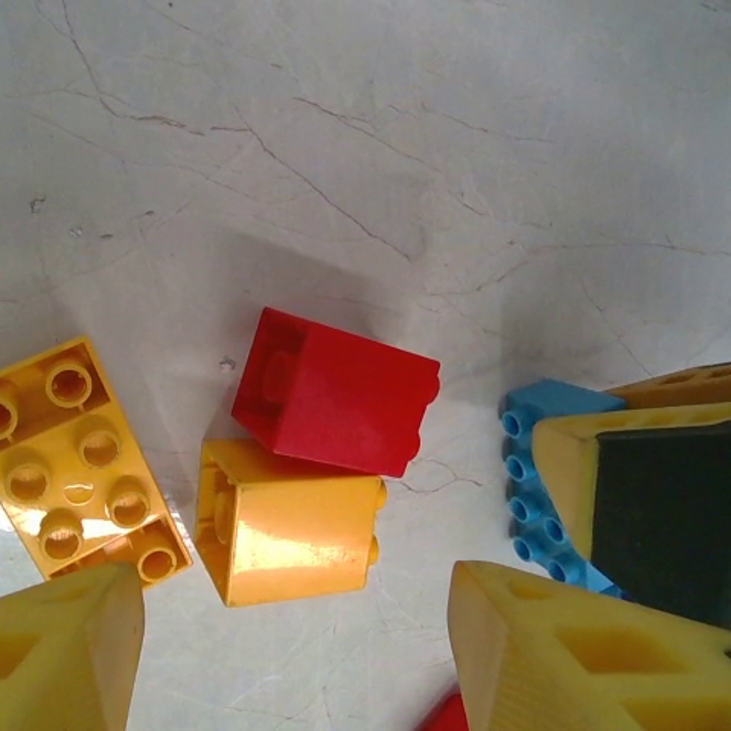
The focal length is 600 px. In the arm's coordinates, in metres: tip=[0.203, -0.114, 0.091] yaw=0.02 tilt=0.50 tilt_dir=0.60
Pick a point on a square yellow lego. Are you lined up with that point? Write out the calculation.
Square yellow lego: at (291, 533)
Spot straight below the gripper: (173, 450)
Offset right in the picture ≈ 0.020 m
Offset up in the picture ≈ -0.013 m
Picture right, in the arm's axes = (cos(yaw), sin(yaw)) = (cos(0.02), sin(0.02)) = (1.000, 0.020)
Picture up, in the arm's axes = (-sin(yaw), cos(yaw)) = (-0.020, 1.000)
Move = offset right × picture right + offset up × picture up = 0.020 × (1.000, 0.020) + (-0.013) × (-0.020, 1.000) = (0.020, -0.013) m
Target = tip + move = (0.203, -0.114) + (0.020, -0.013) = (0.223, -0.127) m
Length of the move = √(0.020² + (-0.013)²) = 0.024 m
Lined up (within 0.02 m)? 0.024 ≥ 0.02, so no
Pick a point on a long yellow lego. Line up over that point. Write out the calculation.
Long yellow lego: at (63, 459)
Spot straight below the gripper: (173, 450)
Offset right in the picture ≈ -0.029 m
Offset up in the picture ≈ 0.009 m
Picture right, in the arm's axes = (cos(yaw), sin(yaw)) = (cos(0.02), sin(0.02)) = (1.000, 0.020)
Picture up, in the arm's axes = (-sin(yaw), cos(yaw)) = (-0.020, 1.000)
Move = offset right × picture right + offset up × picture up = -0.029 × (1.000, 0.020) + 0.009 × (-0.020, 1.000) = (-0.029, 0.008) m
Target = tip + move = (0.203, -0.114) + (-0.029, 0.008) = (0.174, -0.106) m
Length of the move = √((-0.029)² + 0.008²) = 0.030 m
Lined up before moving (within 0.02 m)? 0.030 ≥ 0.02, so no
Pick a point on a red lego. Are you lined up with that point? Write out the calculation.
Red lego: at (337, 392)
Spot straight below the gripper: (173, 450)
Offset right in the picture ≈ 0.031 m
Offset up in the picture ≈ 0.020 m
Picture right, in the arm's axes = (cos(yaw), sin(yaw)) = (cos(0.02), sin(0.02)) = (1.000, 0.020)
Picture up, in the arm's axes = (-sin(yaw), cos(yaw)) = (-0.020, 1.000)
Move = offset right × picture right + offset up × picture up = 0.031 × (1.000, 0.020) + 0.020 × (-0.020, 1.000) = (0.031, 0.021) m
Target = tip + move = (0.203, -0.114) + (0.031, 0.021) = (0.234, -0.093) m
Length of the move = √(0.031² + 0.021²) = 0.037 m
Lined up (within 0.02 m)? 0.037 ≥ 0.02, so no
